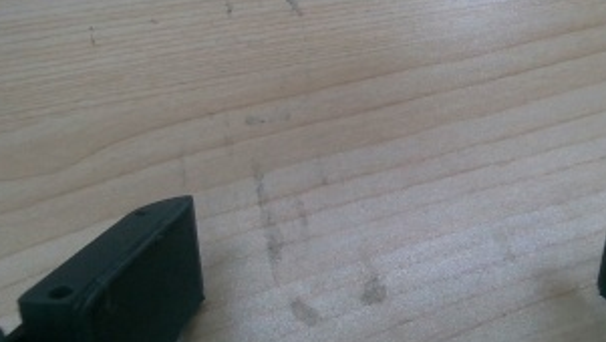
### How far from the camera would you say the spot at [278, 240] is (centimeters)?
about 11.0 cm

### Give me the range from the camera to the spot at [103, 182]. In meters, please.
about 0.121 m

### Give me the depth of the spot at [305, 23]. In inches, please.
about 5.7 in

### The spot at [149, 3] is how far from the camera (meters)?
about 0.152 m

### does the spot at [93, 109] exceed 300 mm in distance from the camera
no

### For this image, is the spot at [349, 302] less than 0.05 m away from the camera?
no

